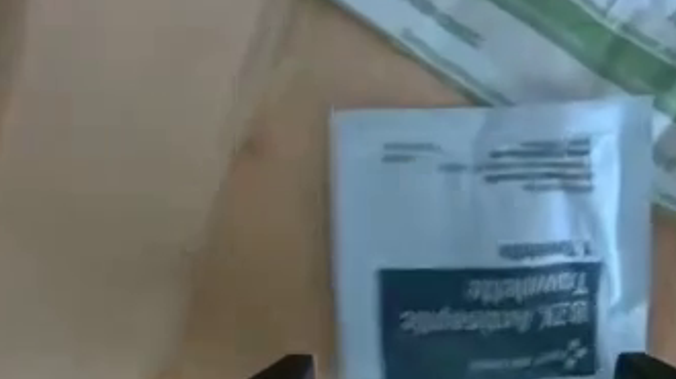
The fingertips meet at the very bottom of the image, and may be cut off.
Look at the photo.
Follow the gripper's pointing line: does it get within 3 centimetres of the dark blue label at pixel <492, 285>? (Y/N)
Y.

